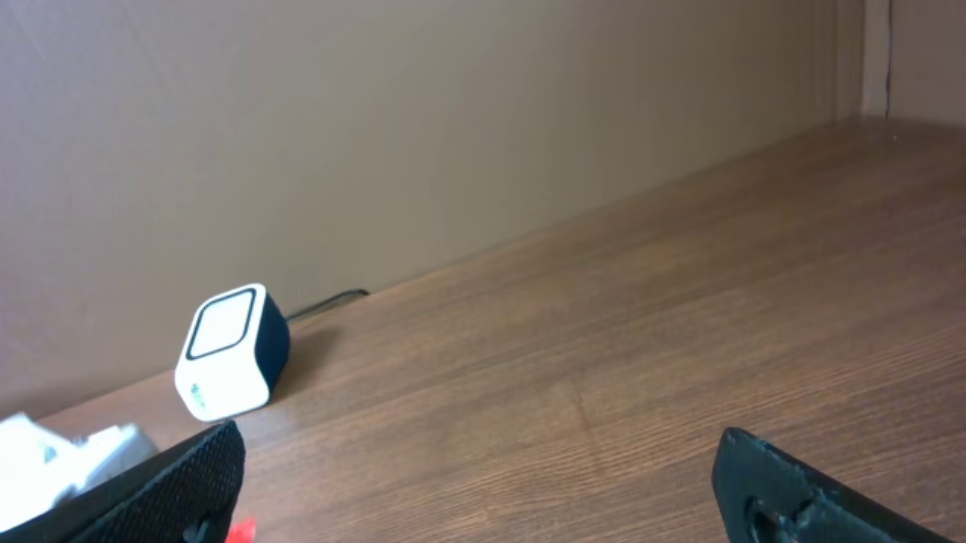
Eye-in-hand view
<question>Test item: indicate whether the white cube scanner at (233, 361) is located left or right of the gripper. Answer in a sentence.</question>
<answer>Relative to the end effector, the white cube scanner at (233, 361) falls on the left.</answer>
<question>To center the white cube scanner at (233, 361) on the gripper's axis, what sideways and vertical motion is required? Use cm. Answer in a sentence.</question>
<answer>It's 23.8 centimetres left and 20.3 centimetres down in the gripper's frame.</answer>
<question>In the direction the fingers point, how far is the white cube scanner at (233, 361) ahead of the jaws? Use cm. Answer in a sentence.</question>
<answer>For the fingertips to be even with the white cube scanner at (233, 361), the arm must advance 31.6 centimetres.</answer>
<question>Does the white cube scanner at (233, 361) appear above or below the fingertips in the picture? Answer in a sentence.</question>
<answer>The white cube scanner at (233, 361) appears above the fingertips in the picture.</answer>
